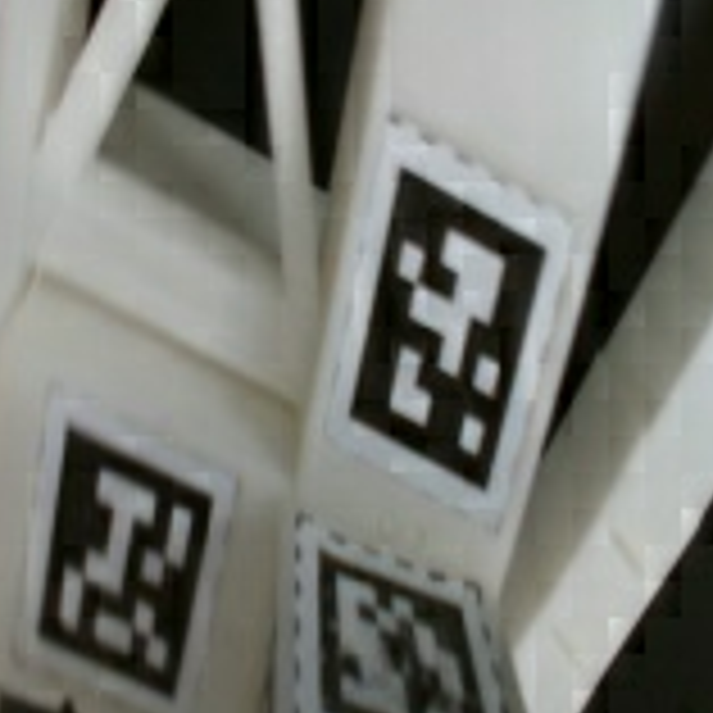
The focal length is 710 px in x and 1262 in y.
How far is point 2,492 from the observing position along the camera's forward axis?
96 millimetres

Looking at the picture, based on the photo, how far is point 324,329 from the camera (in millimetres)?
97

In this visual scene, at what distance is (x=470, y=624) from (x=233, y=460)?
34 mm

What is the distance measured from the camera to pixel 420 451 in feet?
0.33

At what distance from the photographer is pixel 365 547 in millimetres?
101

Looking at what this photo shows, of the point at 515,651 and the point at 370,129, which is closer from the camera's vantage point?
the point at 370,129

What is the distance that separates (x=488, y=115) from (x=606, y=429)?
109 millimetres

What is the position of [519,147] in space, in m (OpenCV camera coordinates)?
(0.021, -0.015, 0.092)

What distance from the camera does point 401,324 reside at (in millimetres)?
96

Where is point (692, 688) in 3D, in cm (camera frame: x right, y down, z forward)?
(10.3, 5.7, 22.5)

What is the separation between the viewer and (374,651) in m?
0.09

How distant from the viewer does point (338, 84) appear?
0.18 meters

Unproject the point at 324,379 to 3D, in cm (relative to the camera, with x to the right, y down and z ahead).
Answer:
(-0.4, 0.2, 9.7)

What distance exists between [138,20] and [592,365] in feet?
0.46

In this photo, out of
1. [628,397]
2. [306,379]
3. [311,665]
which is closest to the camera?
[311,665]

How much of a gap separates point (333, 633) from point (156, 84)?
0.12 m

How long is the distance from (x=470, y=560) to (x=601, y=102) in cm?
3.9

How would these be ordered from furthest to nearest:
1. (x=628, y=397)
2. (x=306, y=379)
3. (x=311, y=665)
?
1. (x=628, y=397)
2. (x=306, y=379)
3. (x=311, y=665)

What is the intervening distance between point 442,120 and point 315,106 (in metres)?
0.10

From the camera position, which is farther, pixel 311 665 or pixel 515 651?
pixel 515 651

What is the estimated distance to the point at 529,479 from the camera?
0.10 m

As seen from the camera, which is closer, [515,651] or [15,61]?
[15,61]

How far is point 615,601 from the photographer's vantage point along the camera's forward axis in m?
0.18
